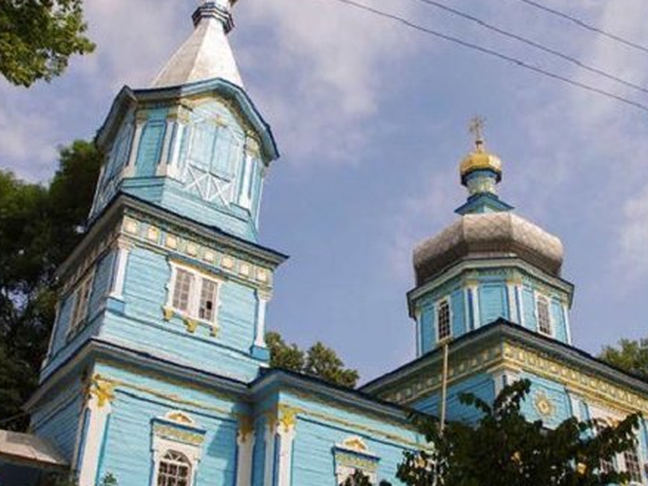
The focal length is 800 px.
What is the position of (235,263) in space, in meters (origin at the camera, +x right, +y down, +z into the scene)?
(-2.09, 0.49, 19.10)

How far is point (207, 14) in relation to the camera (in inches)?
979

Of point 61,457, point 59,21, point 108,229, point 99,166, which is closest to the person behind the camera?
point 59,21

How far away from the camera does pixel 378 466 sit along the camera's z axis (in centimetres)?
1781

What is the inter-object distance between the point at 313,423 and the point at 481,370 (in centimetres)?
586

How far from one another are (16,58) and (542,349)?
15.4 meters

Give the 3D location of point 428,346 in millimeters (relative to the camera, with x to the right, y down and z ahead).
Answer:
(3300, 3251, 24987)

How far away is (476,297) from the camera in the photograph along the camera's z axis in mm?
24206

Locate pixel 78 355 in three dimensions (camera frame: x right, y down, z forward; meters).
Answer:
(-4.80, 2.21, 15.99)

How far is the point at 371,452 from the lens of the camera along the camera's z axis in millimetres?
17746

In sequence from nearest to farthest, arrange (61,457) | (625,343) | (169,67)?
(61,457)
(169,67)
(625,343)

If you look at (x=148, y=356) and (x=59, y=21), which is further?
(x=148, y=356)

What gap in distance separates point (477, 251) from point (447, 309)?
209 cm

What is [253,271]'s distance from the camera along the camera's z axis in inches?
761

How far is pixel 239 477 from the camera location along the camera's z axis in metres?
16.5

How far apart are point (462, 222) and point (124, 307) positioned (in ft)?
42.4

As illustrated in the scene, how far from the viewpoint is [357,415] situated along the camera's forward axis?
1788cm

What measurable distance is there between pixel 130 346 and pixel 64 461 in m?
2.60

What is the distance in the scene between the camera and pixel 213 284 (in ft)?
61.1

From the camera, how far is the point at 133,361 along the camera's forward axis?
16.0 m

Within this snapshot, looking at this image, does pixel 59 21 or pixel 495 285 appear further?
pixel 495 285

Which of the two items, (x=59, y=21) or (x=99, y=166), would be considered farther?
(x=99, y=166)

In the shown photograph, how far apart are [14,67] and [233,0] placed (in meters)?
16.5
